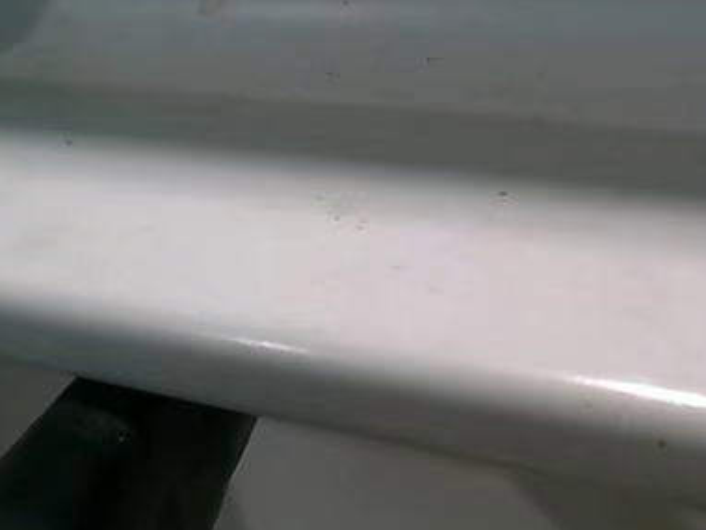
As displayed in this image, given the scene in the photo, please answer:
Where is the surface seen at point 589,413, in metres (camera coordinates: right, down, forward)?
(0.020, 0.012, 0.060)

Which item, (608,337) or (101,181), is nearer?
(608,337)

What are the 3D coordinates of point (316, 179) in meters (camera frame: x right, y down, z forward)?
(-0.004, -0.009, 0.080)

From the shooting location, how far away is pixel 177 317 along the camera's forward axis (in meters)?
0.069

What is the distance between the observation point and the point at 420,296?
6.9 centimetres

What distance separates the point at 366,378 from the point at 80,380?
0.031 metres

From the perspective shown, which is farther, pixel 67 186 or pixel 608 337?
pixel 67 186

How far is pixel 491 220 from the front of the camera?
0.238 feet

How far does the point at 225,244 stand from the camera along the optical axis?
7.5 centimetres

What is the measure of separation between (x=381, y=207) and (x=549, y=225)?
0.66 inches

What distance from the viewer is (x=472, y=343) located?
0.218ft

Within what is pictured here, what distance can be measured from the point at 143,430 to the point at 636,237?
2.00 inches

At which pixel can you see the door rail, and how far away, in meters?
(430,331), 0.068 meters

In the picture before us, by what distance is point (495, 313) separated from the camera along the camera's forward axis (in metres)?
0.066

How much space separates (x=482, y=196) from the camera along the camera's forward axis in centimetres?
7.5

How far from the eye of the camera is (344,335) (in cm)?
6.7
